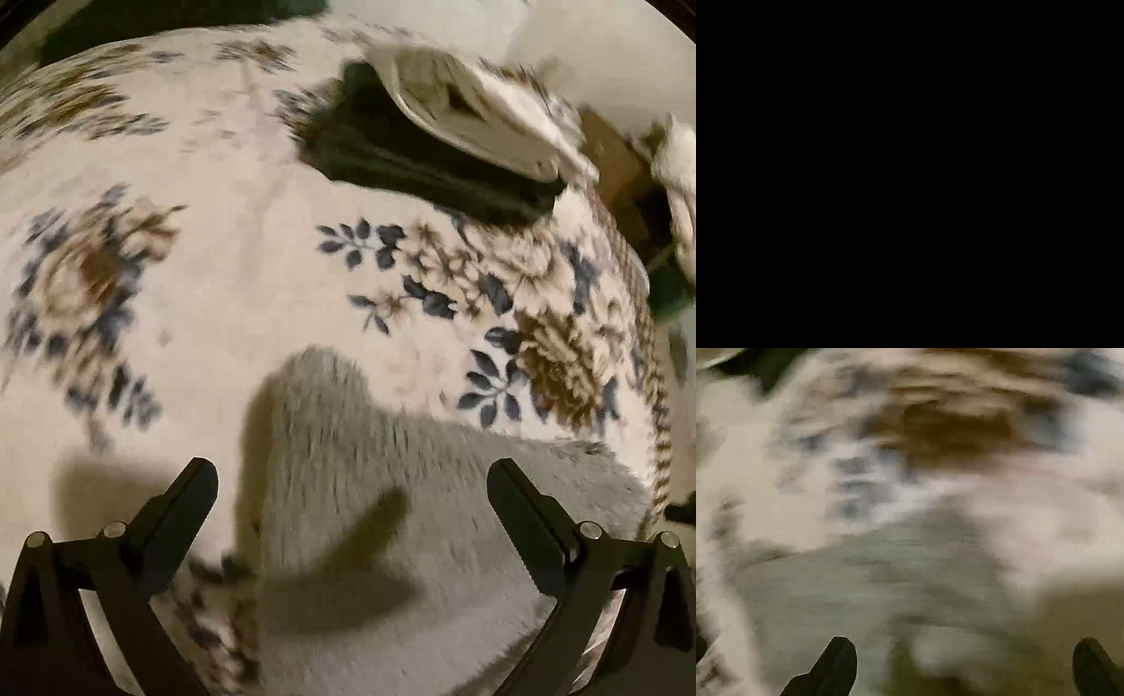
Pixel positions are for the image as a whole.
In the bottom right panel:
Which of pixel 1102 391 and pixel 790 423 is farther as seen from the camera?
pixel 790 423

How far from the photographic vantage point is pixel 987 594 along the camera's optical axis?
174mm

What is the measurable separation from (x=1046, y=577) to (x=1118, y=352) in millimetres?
120

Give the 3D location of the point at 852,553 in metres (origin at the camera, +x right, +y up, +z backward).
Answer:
(-0.042, -0.022, -0.242)

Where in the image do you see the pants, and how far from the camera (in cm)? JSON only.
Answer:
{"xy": [867, 618], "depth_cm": 23.1}

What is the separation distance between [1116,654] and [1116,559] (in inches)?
1.83

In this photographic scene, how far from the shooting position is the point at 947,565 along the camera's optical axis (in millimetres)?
189

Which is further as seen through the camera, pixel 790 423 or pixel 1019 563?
pixel 790 423

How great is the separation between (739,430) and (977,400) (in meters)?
0.338

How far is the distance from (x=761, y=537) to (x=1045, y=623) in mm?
293

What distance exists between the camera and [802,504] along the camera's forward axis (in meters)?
0.286

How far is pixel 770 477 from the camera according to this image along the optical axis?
0.326m

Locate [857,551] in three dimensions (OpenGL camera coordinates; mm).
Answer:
(-38, -20, -239)

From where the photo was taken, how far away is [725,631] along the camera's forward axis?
1.420 feet

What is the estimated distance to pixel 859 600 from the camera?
0.236 meters

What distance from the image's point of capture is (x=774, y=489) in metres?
0.320

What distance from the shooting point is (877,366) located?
232 mm

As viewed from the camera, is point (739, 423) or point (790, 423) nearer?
point (790, 423)
